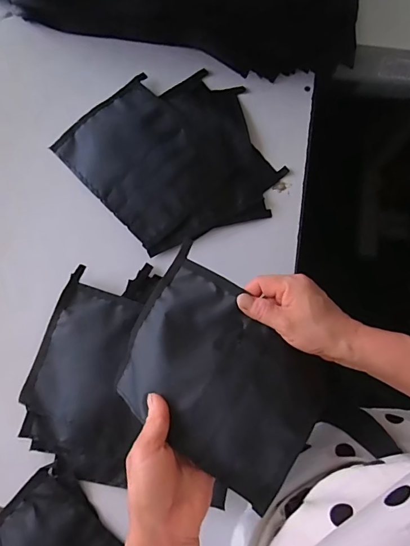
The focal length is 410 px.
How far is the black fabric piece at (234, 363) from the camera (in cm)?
37.8
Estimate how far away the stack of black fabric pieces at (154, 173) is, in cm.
54.2
